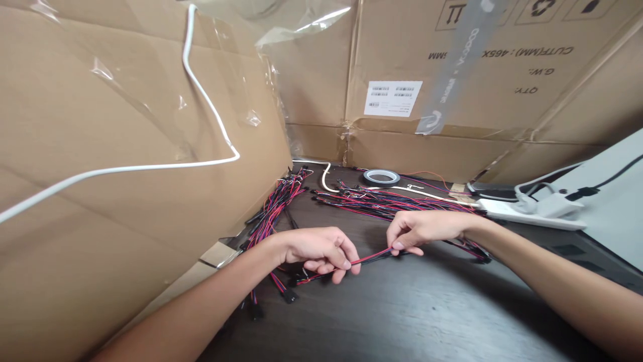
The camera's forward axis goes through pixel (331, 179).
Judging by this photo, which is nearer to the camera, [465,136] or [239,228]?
[239,228]

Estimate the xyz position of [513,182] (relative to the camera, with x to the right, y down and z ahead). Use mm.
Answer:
(487, 9, 422)

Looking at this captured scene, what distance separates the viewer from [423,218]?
224 mm

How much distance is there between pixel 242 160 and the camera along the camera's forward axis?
27.9 cm

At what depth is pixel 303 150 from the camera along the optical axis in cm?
53.3

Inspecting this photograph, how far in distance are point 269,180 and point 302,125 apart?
0.22 meters

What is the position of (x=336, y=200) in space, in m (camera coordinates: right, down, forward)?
(0.014, 0.065, 0.378)

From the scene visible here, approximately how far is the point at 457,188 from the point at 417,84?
358mm

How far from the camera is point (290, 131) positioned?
0.47 m

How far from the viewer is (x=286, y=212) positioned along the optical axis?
363 mm

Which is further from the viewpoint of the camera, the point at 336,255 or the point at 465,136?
the point at 465,136

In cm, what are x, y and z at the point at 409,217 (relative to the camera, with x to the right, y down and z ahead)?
(11.8, 7.3, 23.8)

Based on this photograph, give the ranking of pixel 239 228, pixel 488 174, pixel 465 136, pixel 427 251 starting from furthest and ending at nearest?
pixel 488 174 → pixel 465 136 → pixel 239 228 → pixel 427 251

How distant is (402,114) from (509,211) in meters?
0.35

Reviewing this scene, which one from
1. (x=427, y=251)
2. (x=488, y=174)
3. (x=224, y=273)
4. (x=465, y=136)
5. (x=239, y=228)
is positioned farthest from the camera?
(x=488, y=174)

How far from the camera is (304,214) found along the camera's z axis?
35.2 centimetres

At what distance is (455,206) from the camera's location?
1.142 ft

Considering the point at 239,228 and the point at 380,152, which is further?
the point at 380,152

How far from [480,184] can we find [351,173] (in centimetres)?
34.6

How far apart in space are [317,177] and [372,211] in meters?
0.21

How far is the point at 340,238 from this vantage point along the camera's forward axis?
0.793ft

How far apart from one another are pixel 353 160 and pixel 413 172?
0.19m

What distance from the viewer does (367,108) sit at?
14.11 inches
